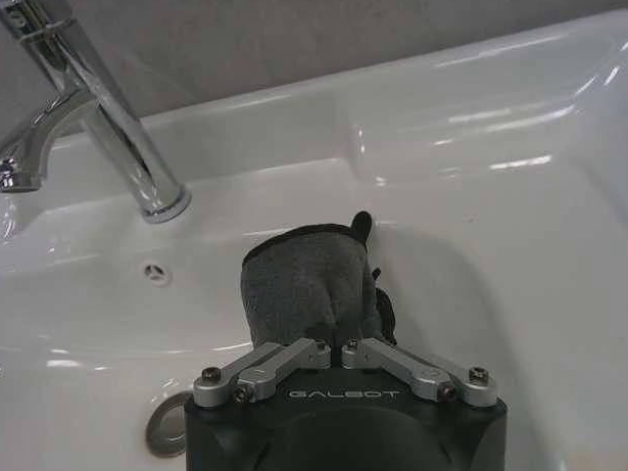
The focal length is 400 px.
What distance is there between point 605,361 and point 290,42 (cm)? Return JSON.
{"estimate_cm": 31.8}
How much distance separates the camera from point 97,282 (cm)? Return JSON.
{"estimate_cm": 37.3}
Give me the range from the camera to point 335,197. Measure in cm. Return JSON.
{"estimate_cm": 33.5}
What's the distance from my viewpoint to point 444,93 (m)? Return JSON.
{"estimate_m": 0.326}
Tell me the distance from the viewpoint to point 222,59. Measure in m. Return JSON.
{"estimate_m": 0.360}
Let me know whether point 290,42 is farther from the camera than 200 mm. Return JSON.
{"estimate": true}
